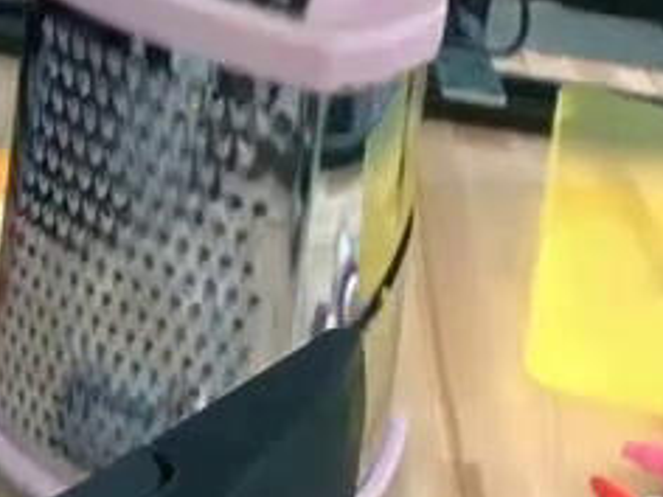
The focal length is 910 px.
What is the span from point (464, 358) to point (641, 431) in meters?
0.09

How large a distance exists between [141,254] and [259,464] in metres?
0.21

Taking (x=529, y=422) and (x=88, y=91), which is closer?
(x=88, y=91)

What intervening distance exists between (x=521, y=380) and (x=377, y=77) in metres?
0.24

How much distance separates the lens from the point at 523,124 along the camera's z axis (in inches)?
27.25

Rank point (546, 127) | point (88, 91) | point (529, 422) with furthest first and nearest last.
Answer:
point (546, 127), point (529, 422), point (88, 91)

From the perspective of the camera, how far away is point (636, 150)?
67.1 centimetres

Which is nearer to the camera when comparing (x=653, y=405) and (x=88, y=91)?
(x=88, y=91)

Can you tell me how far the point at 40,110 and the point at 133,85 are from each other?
0.150 feet

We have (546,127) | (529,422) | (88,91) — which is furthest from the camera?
(546,127)

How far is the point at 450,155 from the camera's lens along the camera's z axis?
64.8cm

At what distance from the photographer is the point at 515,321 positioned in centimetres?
49.1

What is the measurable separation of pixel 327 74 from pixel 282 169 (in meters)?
0.03

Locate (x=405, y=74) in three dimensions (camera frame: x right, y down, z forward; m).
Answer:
(0.023, -0.052, 0.271)

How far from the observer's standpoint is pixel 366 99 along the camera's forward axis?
26.2 cm

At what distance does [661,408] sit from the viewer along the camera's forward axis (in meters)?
0.44

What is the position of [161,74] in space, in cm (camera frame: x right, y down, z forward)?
(-4.4, -4.7, 25.5)

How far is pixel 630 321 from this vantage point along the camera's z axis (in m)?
0.50

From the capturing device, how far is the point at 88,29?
10.55 inches

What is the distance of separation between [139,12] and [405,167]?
0.10 m

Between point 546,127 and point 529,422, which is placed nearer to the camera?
point 529,422

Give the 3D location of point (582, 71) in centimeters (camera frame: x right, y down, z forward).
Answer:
(22.8, -16.1, 80.4)

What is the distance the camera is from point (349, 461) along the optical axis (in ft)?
0.33
